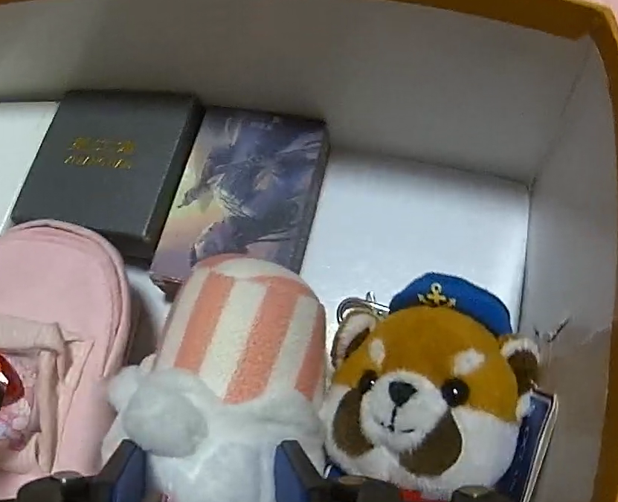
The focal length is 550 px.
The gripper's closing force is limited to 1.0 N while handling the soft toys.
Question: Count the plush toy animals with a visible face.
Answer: One

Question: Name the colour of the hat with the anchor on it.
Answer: Blue

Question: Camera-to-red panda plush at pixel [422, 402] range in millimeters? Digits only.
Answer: 155

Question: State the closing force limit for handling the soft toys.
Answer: 1.0 N

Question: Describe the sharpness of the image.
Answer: The image is slightly soft, so fine details such as the small lettering are blurred.

